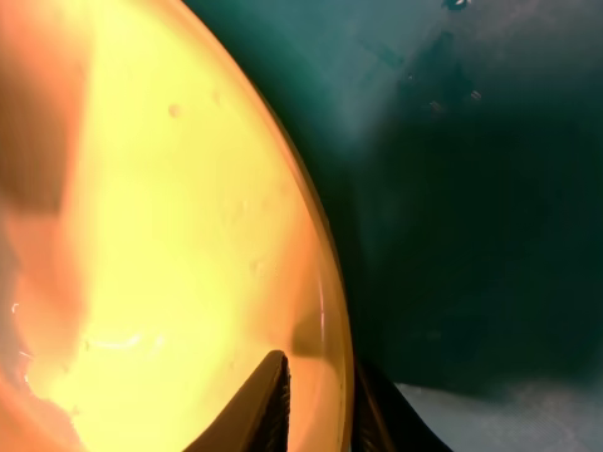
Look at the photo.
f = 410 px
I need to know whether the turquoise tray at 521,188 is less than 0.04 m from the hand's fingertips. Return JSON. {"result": false}
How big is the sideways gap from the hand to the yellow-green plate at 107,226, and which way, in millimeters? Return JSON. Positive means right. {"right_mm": -61}
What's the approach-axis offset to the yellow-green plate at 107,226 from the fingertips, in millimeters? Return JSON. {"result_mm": 34}
